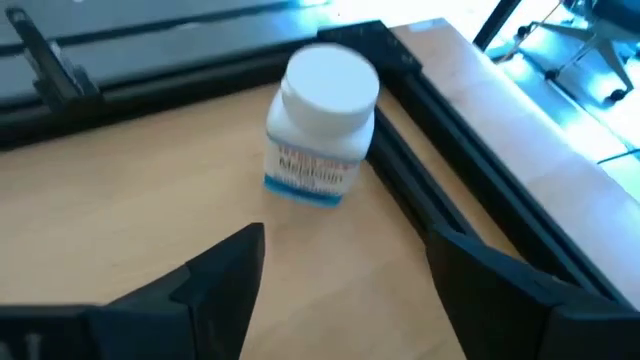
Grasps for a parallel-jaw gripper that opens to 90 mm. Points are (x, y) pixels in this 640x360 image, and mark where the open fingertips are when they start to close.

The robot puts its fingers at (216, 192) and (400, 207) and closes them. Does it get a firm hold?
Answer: No

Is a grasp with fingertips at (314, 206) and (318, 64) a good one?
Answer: Yes

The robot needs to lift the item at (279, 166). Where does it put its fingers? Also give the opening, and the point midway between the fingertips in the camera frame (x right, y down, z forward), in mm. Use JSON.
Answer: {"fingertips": [[249, 104], [388, 144]], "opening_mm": 70, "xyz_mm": [-1, -27, 158]}

